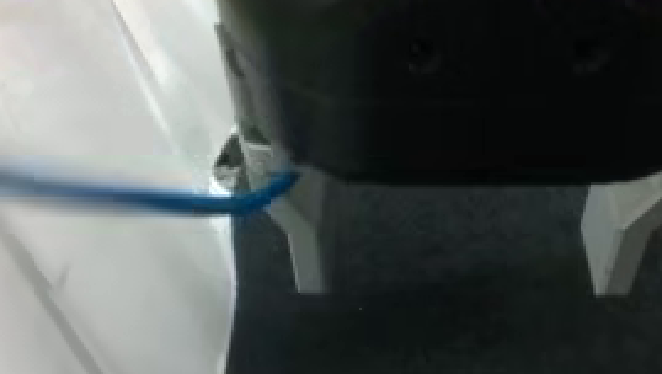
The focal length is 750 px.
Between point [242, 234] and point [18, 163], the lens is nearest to point [18, 163].
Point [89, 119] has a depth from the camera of 548mm.
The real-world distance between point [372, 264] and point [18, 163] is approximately 299mm.
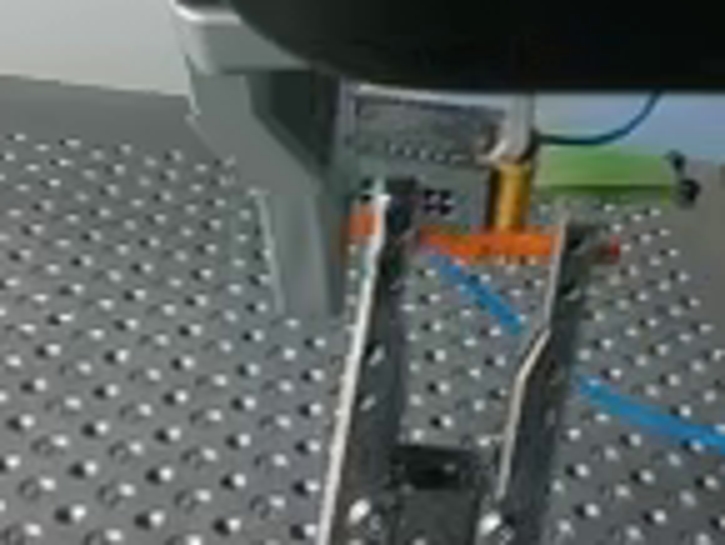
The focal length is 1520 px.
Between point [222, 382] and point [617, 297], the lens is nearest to point [222, 382].
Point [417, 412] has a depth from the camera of 471mm.
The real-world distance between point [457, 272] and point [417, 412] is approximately 94mm.
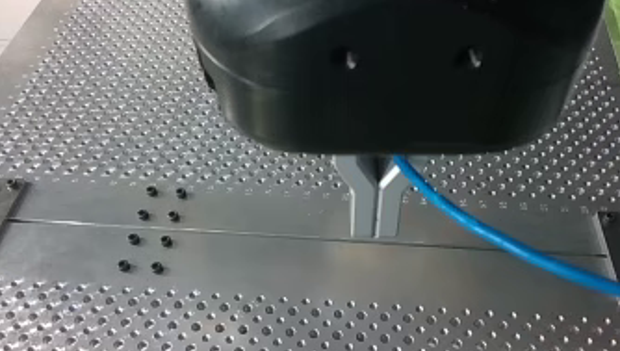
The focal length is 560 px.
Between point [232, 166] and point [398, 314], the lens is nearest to point [398, 314].
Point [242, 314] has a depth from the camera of 486mm.
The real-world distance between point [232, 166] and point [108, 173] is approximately 129mm.
